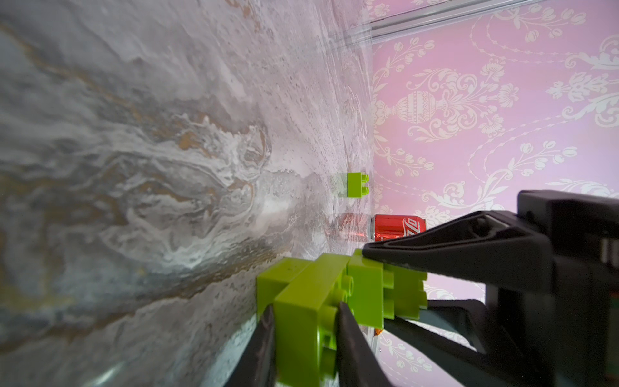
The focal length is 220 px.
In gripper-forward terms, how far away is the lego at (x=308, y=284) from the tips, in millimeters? Close to 7 millimeters.
